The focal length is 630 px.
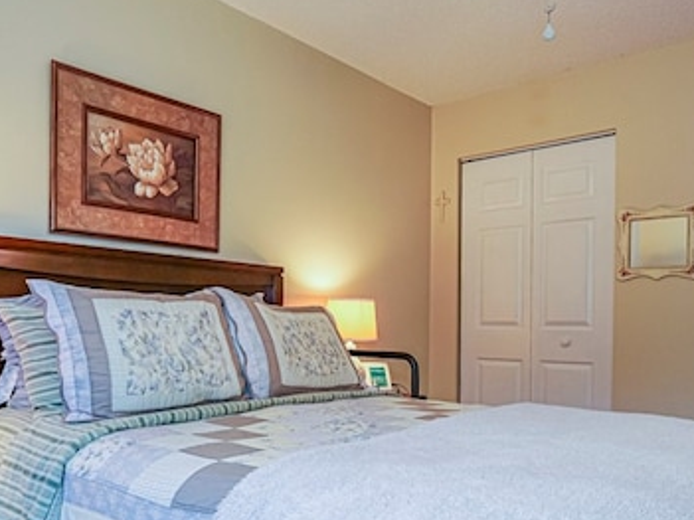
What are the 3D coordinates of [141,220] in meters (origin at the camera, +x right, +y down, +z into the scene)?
(-0.88, -0.16, 2.67)

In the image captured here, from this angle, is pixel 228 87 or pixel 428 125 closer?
pixel 228 87

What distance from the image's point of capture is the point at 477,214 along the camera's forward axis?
4363 millimetres

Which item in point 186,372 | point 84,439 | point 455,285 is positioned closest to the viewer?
point 84,439

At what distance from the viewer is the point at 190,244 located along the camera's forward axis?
2.85m

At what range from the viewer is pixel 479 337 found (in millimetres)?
4267

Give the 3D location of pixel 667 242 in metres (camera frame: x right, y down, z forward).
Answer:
(1.75, -0.08, 3.59)

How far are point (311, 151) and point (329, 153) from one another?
0.49 ft

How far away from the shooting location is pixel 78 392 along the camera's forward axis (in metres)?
1.72

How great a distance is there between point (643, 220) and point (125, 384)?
9.95 ft

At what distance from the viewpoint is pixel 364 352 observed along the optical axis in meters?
3.59

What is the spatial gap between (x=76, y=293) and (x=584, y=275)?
2994mm

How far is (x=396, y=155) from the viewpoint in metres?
4.24

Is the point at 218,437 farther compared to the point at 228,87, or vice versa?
the point at 228,87

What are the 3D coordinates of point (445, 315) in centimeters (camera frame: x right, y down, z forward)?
(68, 40, 442)

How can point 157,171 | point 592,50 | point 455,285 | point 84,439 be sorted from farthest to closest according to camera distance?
point 455,285 > point 592,50 > point 157,171 > point 84,439

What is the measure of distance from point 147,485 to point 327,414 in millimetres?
813

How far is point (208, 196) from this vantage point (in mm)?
2952

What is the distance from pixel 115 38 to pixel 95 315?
4.39 feet

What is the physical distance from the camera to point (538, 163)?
4123 mm

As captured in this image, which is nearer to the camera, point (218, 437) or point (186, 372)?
point (218, 437)

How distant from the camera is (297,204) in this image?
3473 mm

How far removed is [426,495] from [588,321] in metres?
3.11
